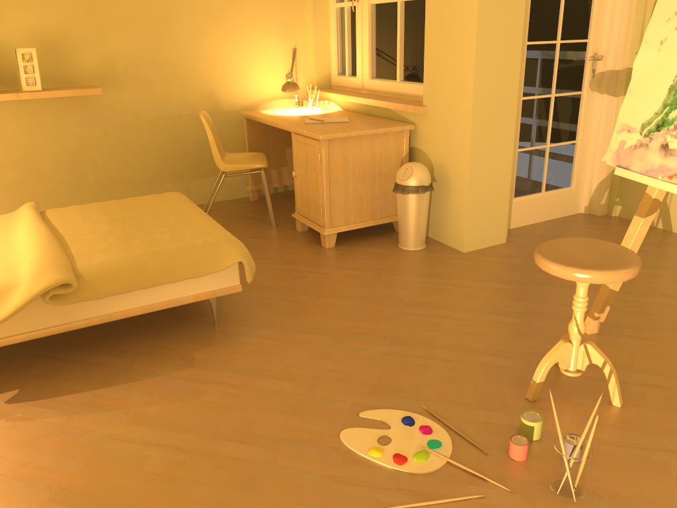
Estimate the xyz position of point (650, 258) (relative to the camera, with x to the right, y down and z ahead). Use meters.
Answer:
(1.82, 0.03, 3.43)

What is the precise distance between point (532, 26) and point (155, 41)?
2602 mm

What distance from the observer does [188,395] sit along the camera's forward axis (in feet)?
7.35

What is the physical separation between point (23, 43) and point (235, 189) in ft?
5.90

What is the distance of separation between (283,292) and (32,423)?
1.36m

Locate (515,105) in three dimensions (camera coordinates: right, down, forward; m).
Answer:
(1.04, -0.87, 3.44)

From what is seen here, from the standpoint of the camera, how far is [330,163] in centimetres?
358

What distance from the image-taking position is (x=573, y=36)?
3.77 metres

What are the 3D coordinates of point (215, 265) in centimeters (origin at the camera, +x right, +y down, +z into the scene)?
(-53, 5, 256)

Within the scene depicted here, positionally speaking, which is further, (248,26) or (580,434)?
(248,26)

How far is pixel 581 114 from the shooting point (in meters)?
4.01

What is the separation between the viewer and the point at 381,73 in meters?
4.29

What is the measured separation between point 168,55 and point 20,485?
333 centimetres

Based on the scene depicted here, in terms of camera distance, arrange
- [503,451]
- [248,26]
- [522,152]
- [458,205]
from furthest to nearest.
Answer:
[248,26] → [522,152] → [458,205] → [503,451]

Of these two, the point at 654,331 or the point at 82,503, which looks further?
the point at 654,331

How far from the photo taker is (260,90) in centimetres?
473

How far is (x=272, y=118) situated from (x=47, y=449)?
2808 millimetres

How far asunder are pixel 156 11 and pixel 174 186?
1275 mm

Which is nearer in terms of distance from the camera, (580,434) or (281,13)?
(580,434)

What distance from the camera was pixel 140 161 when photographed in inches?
175

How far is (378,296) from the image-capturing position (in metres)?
3.04

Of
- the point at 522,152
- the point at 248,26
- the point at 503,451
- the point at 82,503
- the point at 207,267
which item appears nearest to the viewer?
the point at 82,503

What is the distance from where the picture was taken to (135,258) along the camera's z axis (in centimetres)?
245
